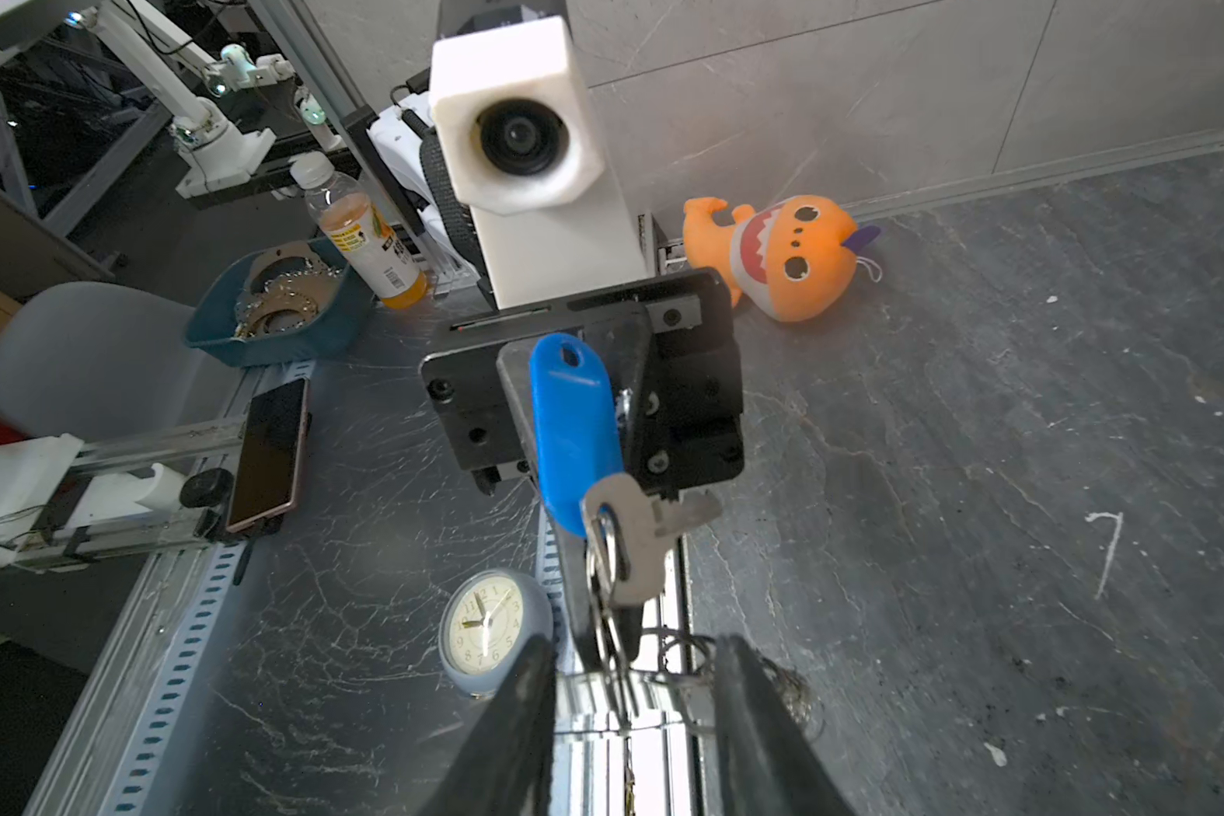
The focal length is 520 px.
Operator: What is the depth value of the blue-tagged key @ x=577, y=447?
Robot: 12.5 centimeters.
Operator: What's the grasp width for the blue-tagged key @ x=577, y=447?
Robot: 2.0 centimeters.
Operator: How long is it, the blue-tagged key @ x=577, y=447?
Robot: 4.1 centimeters.
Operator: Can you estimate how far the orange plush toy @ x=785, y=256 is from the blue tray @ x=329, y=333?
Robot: 55.0 centimeters.
